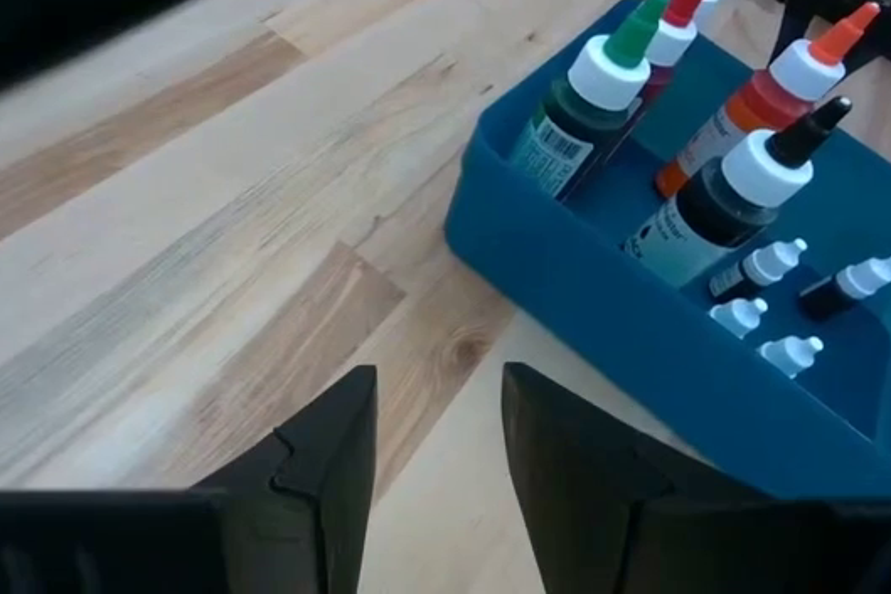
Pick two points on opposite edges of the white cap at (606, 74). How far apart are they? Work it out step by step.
Real size ≈ 2.7 cm
Endpoints: (579, 56), (637, 94)
Size in the image = √((637 - 579)² + (94 - 56)²) = 69 px
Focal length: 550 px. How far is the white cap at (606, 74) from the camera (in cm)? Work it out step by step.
Distance = focal length × real size / size in the image = 550 × 2.7 / 69 = 21.5 cm
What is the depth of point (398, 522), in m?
0.200
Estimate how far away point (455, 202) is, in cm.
25.1
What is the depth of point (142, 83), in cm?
27.1
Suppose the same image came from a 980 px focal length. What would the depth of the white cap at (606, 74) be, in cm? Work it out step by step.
Distance = focal length × real size / size in the image = 980 × 2.7 / 69 = 38.3 cm
